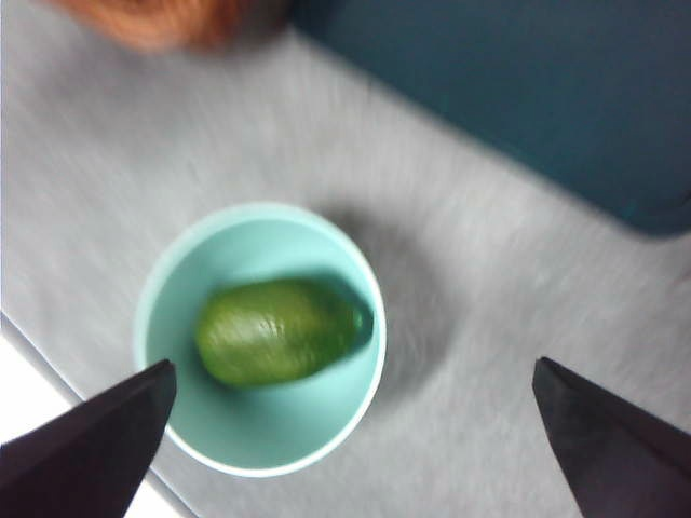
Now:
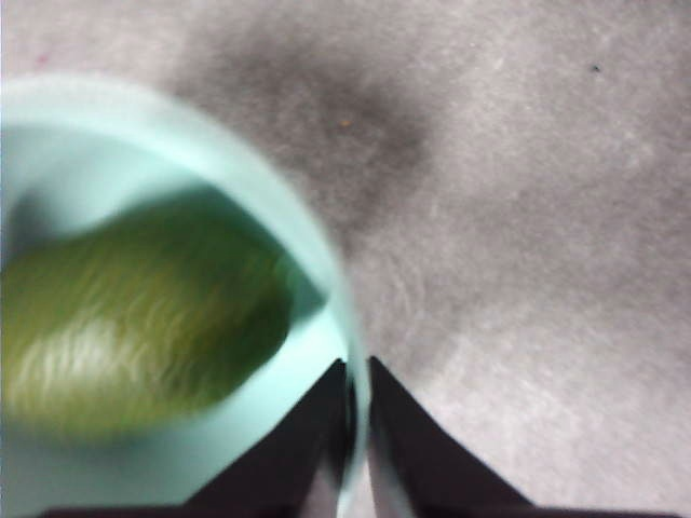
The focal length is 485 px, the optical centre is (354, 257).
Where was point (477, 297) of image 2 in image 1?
[457, 351]
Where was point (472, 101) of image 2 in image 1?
[453, 245]
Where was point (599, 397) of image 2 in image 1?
[532, 420]
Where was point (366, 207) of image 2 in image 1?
[396, 297]
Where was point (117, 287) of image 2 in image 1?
[276, 304]
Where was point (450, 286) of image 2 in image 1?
[442, 344]
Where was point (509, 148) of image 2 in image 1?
[472, 269]
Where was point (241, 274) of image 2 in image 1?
[331, 309]
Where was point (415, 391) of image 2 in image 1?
[419, 413]
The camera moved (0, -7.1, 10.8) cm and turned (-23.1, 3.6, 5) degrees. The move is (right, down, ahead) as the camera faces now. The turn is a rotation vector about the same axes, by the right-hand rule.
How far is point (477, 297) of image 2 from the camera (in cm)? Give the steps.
Match in image 1: (457, 351)
Lens distortion: small
Without the rotation = (457, 351) rotated by (23.1, -3.6, -5) degrees = (425, 145)
Disparity in y = 145 - 297 = -152 px
Pixels from centre = 145 - 257 = -112 px
Depth = (focal length × move down - pixels from centre × move ahead) / disparity = (485 × (-7.1) - (-112) × 10.8) / (-152) = (-3443.5 - (-1209.6)) / (-152) = -2233.9 / (-152) = 14.7 cm
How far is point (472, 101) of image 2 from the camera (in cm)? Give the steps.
Match in image 1: (453, 245)
Lens distortion: small
Without the rotation = (453, 245) rotated by (23.1, -3.6, -5) degrees = (419, 29)
Disparity in y = 29 - 101 = -72 px
Pixels from centre = 29 - 257 = -228 px
Depth = (focal length × move down - pixels from centre × move ahead) / disparity = (485 × (-7.1) - (-228) × 10.8) / (-72) = (-3443.5 - (-2462.4)) / (-72) = -981.1 / (-72) = 13.6 cm
